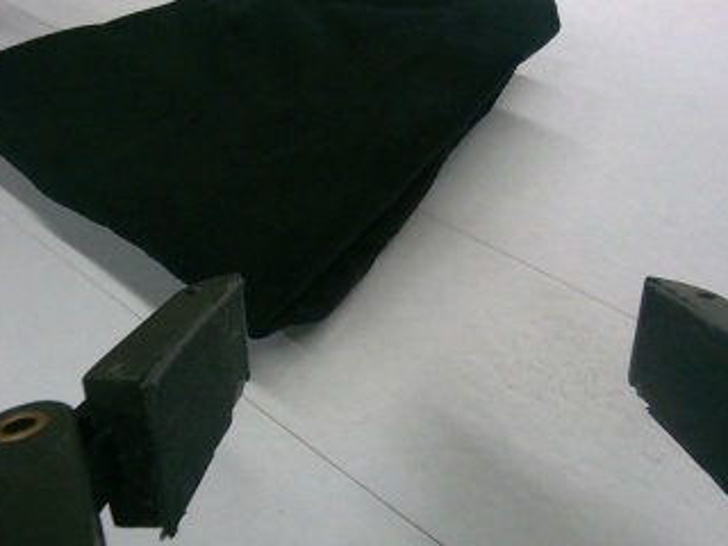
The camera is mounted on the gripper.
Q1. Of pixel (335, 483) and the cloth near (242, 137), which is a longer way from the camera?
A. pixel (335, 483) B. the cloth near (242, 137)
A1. B

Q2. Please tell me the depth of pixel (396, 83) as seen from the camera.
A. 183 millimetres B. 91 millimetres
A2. A

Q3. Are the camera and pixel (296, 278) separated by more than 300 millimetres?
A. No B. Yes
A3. A

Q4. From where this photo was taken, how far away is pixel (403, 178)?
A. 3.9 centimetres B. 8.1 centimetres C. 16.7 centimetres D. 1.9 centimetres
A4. C

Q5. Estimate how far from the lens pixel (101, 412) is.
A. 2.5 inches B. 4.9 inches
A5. A

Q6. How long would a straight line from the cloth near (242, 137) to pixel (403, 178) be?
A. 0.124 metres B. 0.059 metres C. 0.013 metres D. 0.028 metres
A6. B

